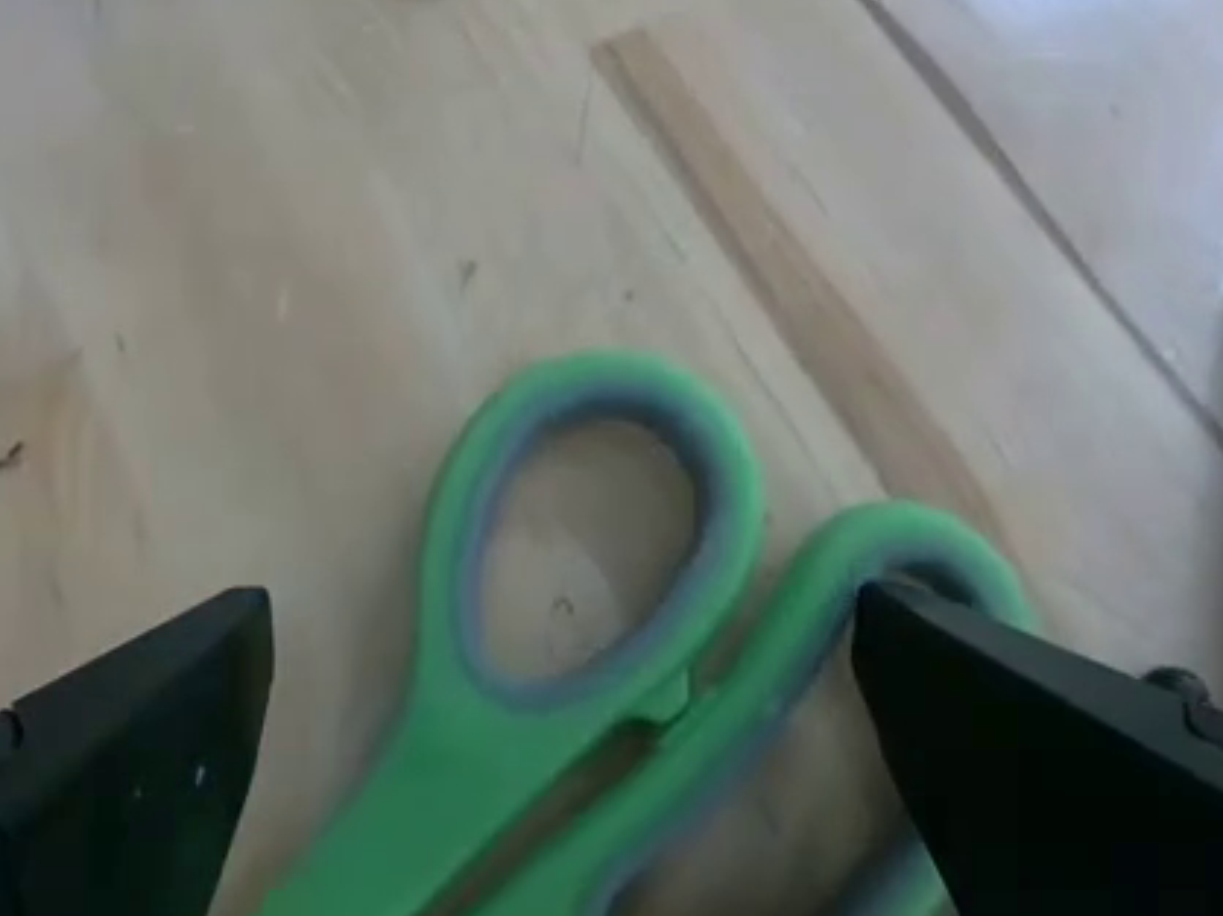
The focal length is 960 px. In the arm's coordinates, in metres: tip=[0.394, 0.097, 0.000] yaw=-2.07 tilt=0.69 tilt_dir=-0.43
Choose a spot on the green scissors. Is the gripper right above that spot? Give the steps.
Green scissors: at (431, 759)
Going straight down, the gripper lands at: (591, 641)
Error right in the picture ≈ -0.017 m
Error up in the picture ≈ -0.014 m
Picture right, in the arm's axes = (cos(yaw), sin(yaw)) = (cos(-2.07), sin(-2.07)) = (-0.479, -0.878)
Picture up, in the arm's axes = (-sin(yaw), cos(yaw)) = (0.878, -0.479)
Move = error right * picture right + error up * picture up = -0.017 * (-0.479, -0.878) + (-0.014) * (0.878, -0.479) = (-0.004, 0.022) m
Target = tip + move = (0.394, 0.097) + (-0.004, 0.022) = (0.390, 0.119) m
Distance to move = sqrt((-0.004)^2 + 0.022^2) = 0.022 m
Lined up (within 0.02 m)? 0.022 >= 0.02, so no
